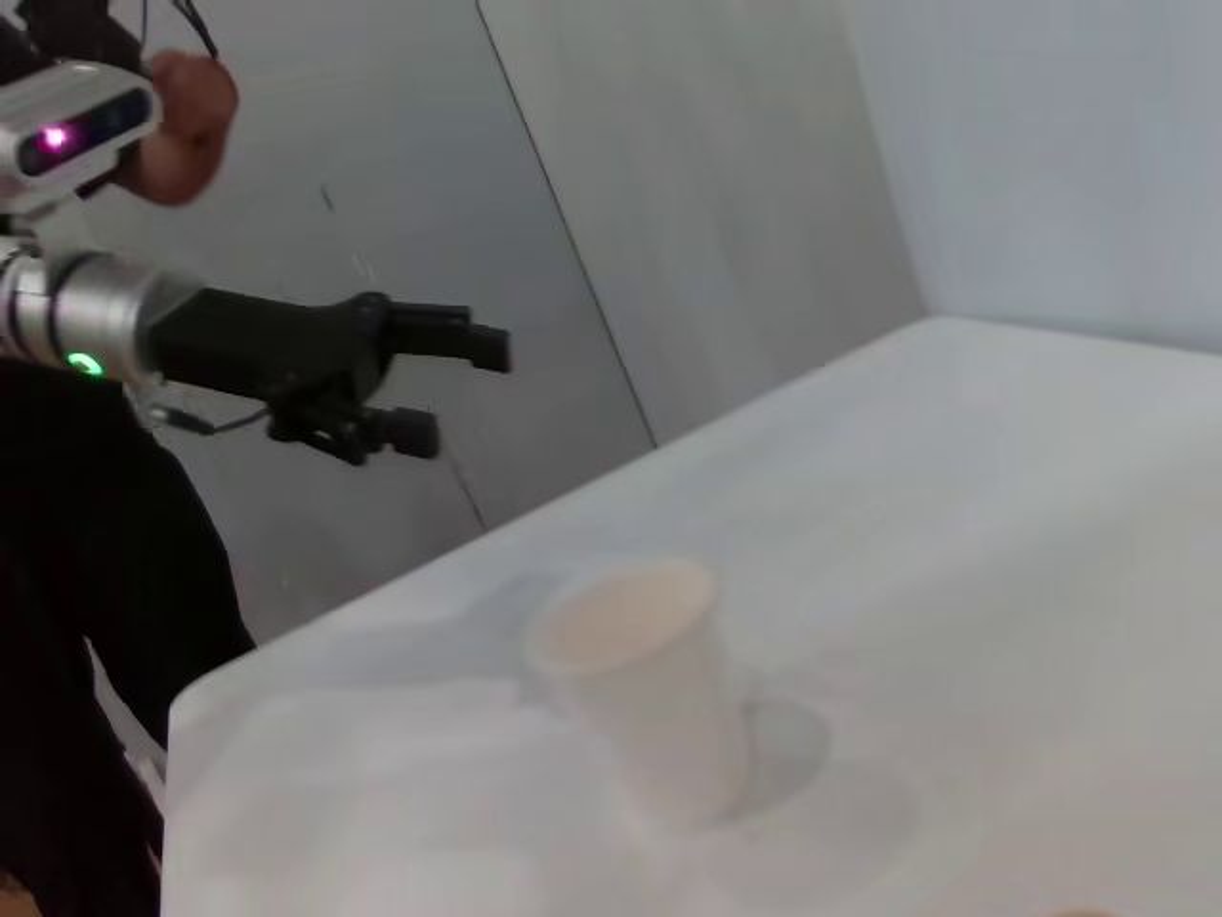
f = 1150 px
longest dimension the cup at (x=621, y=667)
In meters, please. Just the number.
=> 0.098
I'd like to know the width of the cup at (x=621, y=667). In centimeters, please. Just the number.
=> 5.9
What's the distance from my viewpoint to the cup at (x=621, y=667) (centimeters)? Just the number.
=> 39.8
